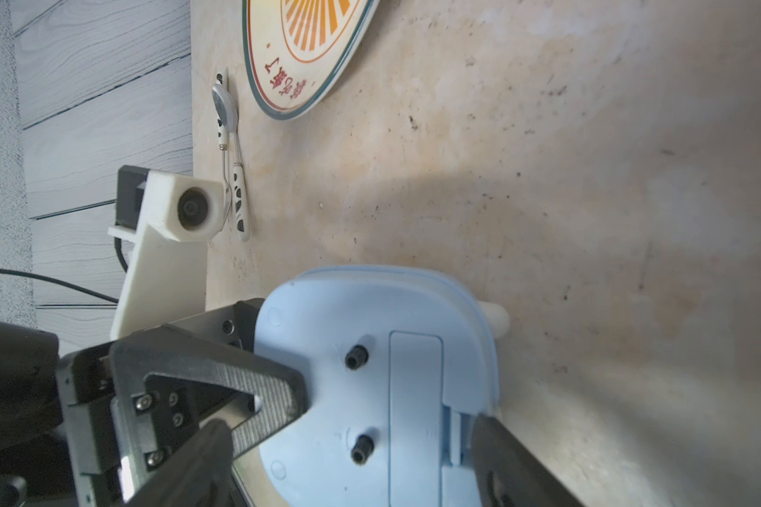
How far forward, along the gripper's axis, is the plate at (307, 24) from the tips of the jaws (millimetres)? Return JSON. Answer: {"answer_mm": 185}
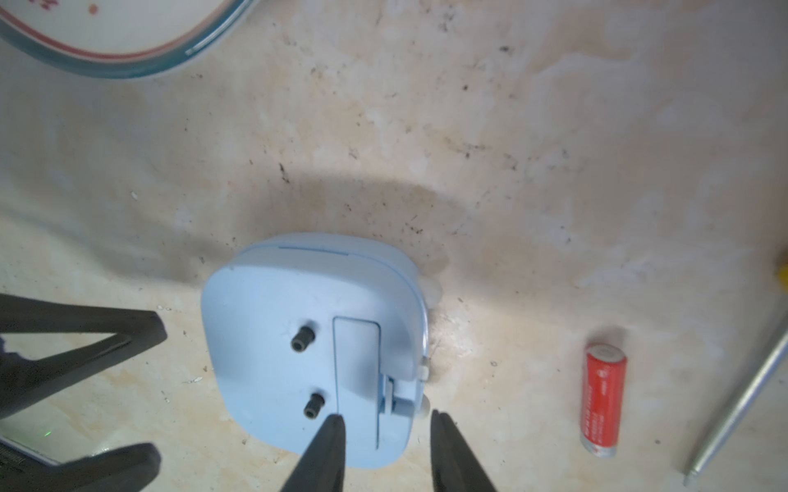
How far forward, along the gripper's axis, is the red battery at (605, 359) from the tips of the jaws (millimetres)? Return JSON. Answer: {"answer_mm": 20}
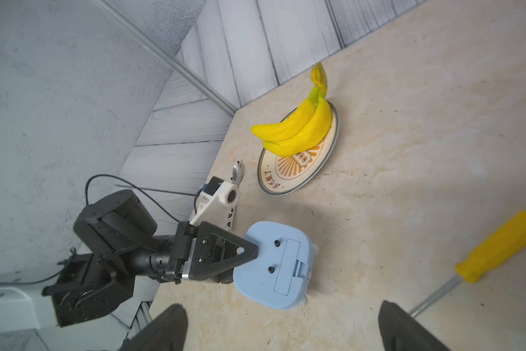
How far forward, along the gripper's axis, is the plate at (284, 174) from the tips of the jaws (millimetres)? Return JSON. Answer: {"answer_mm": 304}
